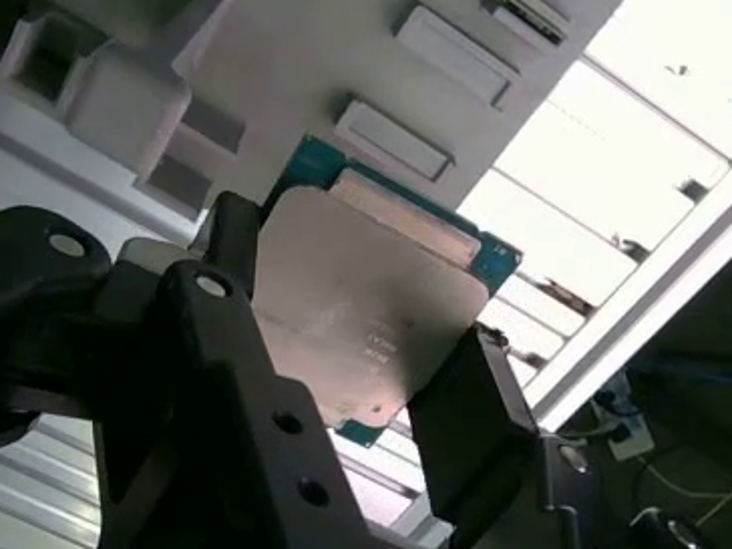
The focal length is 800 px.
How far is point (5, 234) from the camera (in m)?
0.10
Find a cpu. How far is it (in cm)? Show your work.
Position in the image: (367, 288)
Edges: (260, 240), (448, 353)
Apparent span = √((448 - 260)² + (353 - 240)²) = 219 px
True span ≈ 4.1 cm
Depth = focal length · true span / apparent span = 800 · 4.1 / 219 = 15.0 cm
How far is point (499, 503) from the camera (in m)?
0.12
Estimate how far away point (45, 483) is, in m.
0.51
